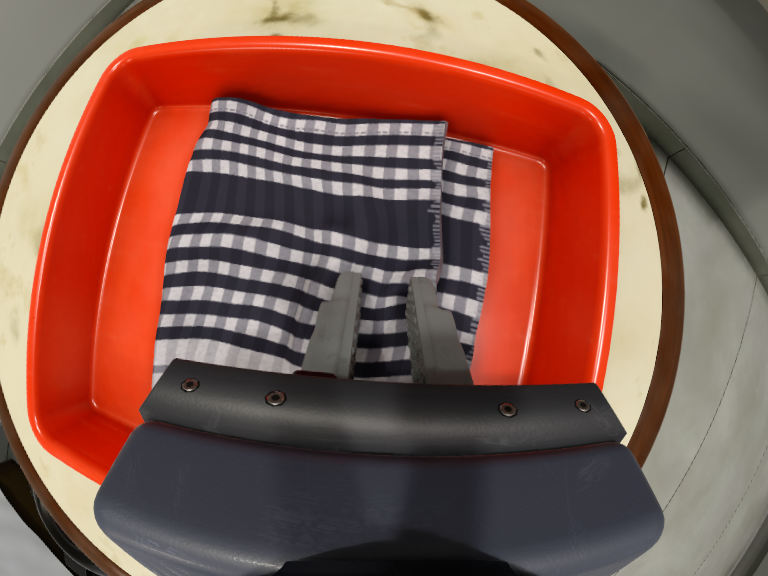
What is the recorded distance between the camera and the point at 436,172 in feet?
0.58

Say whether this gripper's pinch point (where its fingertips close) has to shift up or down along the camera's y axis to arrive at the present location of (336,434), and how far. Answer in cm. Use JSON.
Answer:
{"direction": "down", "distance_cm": 2.6}

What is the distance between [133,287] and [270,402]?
170mm

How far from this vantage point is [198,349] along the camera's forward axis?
16.2 cm

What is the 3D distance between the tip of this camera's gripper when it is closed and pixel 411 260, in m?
0.02

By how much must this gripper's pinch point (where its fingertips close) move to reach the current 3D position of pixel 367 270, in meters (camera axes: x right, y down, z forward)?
(-0.008, -0.011, 0.005)

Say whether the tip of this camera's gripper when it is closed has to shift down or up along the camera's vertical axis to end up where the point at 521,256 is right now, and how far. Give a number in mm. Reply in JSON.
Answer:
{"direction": "up", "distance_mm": 20}

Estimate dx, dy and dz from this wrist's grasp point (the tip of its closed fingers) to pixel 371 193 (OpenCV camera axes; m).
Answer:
(-0.007, -0.051, 0.011)

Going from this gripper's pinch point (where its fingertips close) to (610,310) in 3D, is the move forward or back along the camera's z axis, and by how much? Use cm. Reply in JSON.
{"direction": "back", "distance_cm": 2.6}

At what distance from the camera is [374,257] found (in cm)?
17.2

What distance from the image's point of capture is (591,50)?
63.2cm

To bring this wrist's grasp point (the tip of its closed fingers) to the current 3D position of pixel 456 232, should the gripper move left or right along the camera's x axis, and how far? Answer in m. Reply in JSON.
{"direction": "right", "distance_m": 0.038}

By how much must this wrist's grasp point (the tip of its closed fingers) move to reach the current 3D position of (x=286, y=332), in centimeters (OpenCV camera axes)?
(-4.9, 2.0, 0.6)

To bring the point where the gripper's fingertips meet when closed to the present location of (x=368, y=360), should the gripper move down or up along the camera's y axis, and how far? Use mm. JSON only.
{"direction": "down", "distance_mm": 32}

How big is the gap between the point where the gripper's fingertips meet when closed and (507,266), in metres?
0.07

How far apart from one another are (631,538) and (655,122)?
3.471 feet

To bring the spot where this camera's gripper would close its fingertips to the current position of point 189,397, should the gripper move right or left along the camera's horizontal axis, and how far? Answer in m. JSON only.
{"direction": "left", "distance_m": 0.042}

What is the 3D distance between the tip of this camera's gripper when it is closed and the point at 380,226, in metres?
0.03

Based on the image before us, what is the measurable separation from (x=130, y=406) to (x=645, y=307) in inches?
13.49

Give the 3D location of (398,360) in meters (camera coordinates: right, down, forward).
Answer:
(0.007, 0.036, 0.167)
